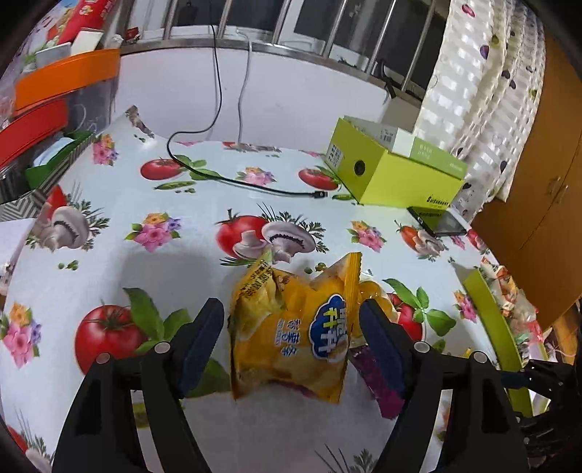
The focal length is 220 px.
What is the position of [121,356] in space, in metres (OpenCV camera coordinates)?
(-0.116, 0.078, 0.107)

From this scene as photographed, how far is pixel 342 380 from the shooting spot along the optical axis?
0.124m

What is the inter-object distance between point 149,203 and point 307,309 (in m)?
0.215

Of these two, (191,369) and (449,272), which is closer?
(191,369)

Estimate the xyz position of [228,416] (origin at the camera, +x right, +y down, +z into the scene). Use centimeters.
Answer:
(-3.8, 10.7, 10.5)

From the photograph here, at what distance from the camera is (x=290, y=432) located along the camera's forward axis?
0.346 ft

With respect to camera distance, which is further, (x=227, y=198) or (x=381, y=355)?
(x=227, y=198)

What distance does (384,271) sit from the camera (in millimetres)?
234

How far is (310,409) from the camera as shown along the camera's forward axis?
0.120 m

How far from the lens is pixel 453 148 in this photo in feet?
1.725

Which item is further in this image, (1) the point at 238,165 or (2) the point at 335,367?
(1) the point at 238,165

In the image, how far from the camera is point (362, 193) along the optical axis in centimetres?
32.1

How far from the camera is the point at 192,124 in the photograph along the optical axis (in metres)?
0.487

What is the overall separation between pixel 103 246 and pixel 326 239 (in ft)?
0.779

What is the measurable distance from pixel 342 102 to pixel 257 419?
0.689 metres

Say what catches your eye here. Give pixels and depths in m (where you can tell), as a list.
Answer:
- tablecloth (153, 204): 0.218 m
- orange-lidded bin (62, 80)
- purple packet (378, 382)
- yellow chip bag (291, 335): 0.106 m

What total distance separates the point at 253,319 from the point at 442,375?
94mm

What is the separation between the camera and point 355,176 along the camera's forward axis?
0.332m
